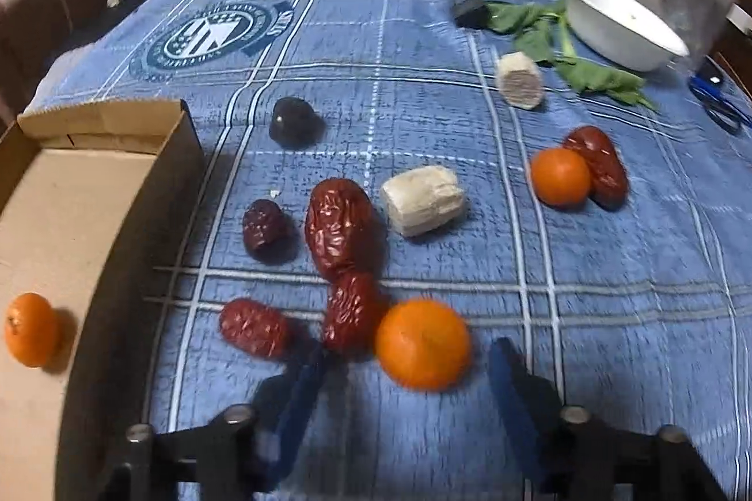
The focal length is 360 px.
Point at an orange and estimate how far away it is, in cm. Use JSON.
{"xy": [423, 344], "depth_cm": 10.9}
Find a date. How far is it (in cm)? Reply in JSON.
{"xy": [597, 165], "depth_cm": 16.1}
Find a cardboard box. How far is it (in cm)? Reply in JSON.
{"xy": [140, 225], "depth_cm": 11.5}
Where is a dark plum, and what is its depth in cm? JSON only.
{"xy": [293, 122], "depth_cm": 16.2}
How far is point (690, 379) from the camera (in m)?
0.132
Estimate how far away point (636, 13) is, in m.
0.268
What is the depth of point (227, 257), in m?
0.141
